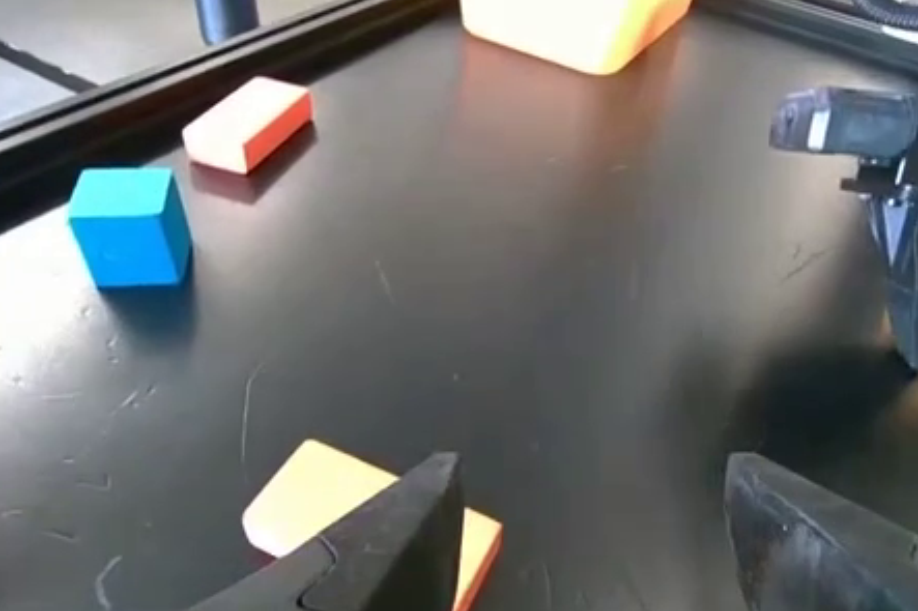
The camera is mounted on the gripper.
Q: The orange-red block at (257, 117) within 20 centimeters of the fingers' ends?
A: no
